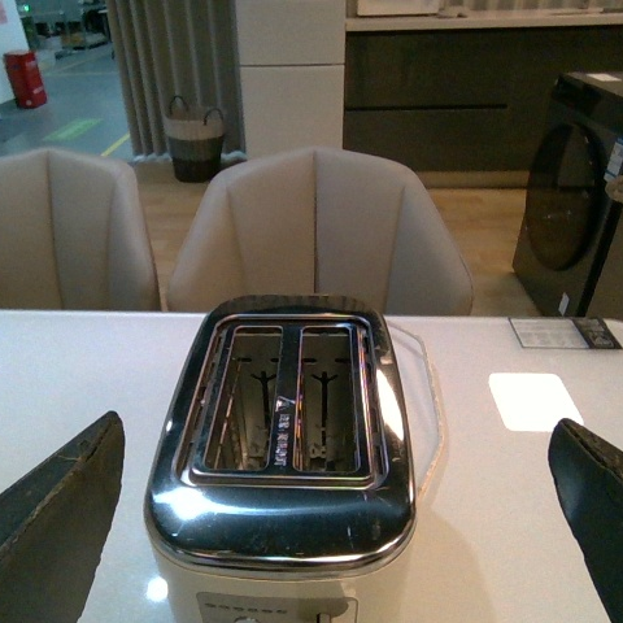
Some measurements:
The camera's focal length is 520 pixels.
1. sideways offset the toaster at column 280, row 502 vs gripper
Maybe 1.5 cm to the left.
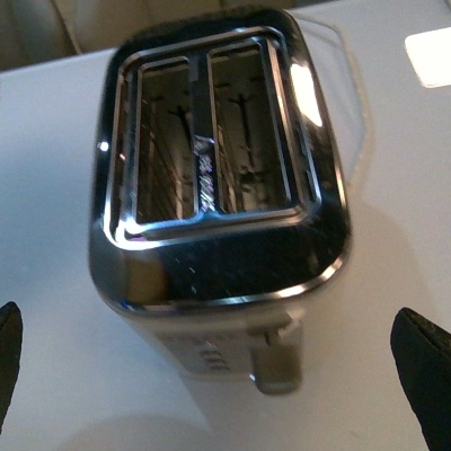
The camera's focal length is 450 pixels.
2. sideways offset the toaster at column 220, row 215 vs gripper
Maybe 2.0 cm to the right.
